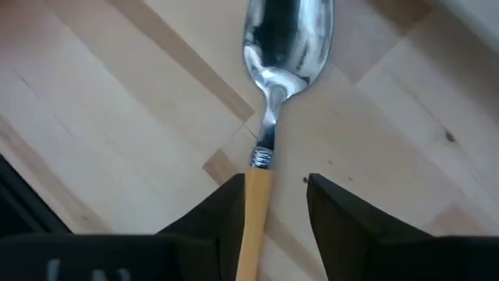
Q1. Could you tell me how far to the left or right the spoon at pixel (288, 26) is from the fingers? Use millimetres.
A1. Right: 5 mm.

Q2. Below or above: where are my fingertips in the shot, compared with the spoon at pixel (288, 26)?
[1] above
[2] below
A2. 2

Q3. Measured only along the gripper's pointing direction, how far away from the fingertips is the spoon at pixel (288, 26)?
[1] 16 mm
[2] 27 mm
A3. 1

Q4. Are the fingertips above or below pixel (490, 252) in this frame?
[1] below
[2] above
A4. 2

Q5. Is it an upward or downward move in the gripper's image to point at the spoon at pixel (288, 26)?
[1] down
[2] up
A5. 2

